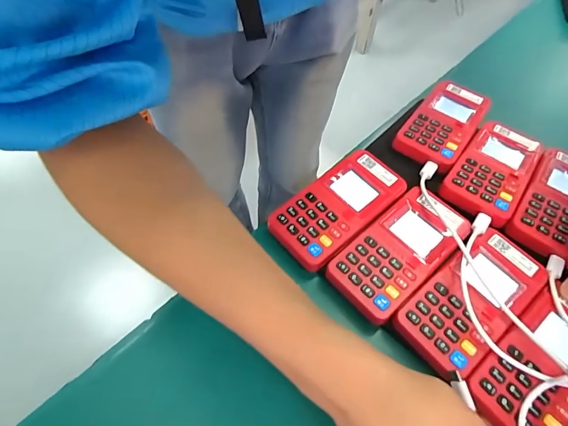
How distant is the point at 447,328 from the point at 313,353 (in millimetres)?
121

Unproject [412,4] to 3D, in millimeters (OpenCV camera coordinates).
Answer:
(817, -1328, 2284)

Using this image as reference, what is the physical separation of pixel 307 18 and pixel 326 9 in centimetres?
2.8

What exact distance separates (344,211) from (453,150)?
0.131 metres

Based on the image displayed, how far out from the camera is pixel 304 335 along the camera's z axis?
0.201 metres

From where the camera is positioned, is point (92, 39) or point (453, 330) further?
point (453, 330)

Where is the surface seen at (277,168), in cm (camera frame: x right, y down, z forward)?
(-1.2, -8.6, 69.3)

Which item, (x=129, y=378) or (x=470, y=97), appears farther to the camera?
(x=470, y=97)

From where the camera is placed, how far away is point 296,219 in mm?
306

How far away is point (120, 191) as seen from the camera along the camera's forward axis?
21.2 centimetres

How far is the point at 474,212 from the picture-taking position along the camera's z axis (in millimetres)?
311

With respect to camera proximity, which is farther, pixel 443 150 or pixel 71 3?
pixel 443 150

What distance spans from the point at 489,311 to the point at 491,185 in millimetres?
116

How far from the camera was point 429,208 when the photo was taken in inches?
12.24

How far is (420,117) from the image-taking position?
365mm

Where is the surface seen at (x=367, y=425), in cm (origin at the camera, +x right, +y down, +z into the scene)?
(4.1, 10.4, 17.5)

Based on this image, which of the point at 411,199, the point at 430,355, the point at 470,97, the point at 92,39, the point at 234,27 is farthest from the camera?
the point at 234,27

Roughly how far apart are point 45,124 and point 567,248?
1.220ft

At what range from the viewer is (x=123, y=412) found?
0.256 meters

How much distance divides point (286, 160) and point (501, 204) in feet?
1.370

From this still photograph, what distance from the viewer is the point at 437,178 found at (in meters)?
0.336

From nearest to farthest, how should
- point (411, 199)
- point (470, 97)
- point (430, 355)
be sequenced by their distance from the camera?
point (430, 355) < point (411, 199) < point (470, 97)

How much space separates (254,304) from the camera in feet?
0.690
